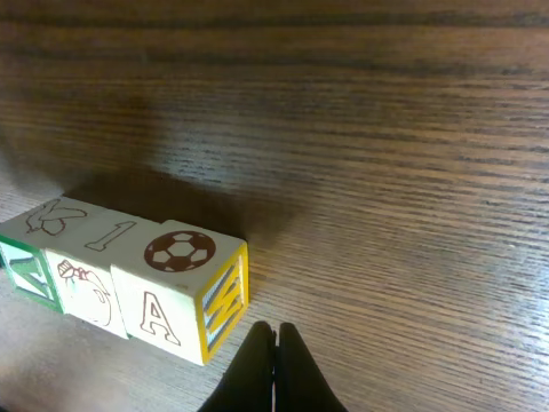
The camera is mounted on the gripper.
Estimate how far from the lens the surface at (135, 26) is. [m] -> 0.109 metres
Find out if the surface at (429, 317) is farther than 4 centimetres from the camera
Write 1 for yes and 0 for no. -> 1
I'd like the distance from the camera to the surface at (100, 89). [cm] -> 12.5 centimetres
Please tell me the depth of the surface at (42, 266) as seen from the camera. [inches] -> 4.9 inches
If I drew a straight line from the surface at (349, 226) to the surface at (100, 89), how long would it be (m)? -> 0.094 metres
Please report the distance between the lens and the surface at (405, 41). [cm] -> 8.1 centimetres
